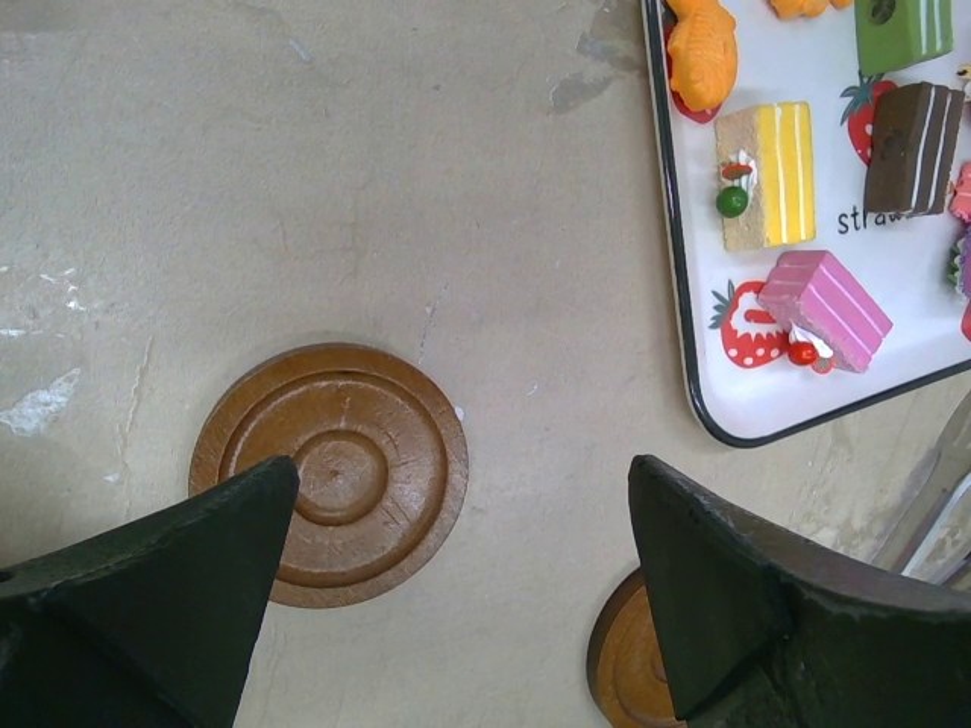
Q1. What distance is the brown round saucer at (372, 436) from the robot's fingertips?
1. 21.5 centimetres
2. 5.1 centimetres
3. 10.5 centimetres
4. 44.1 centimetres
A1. 3

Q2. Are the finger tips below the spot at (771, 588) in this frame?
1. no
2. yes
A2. 1

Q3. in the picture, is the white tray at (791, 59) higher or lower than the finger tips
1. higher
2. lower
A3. 1

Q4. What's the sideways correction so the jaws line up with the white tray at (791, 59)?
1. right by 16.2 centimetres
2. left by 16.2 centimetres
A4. 1

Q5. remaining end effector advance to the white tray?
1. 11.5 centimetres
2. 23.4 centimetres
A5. 2

